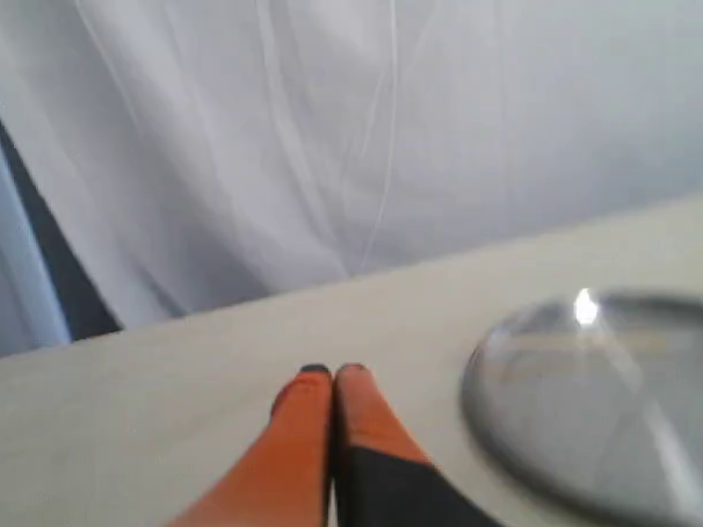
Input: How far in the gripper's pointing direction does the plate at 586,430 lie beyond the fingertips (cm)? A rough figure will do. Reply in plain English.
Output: The forward offset of the plate at 586,430 from the gripper's fingertips along the gripper's pointing direction is 23 cm.
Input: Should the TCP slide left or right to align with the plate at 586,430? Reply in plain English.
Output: To center on the plate at 586,430, the arm must translate right.
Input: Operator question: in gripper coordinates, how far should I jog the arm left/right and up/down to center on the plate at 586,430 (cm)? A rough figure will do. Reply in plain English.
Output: To center the plate at 586,430 on the tool axis, the gripper moves 18 cm right and 19 cm down.
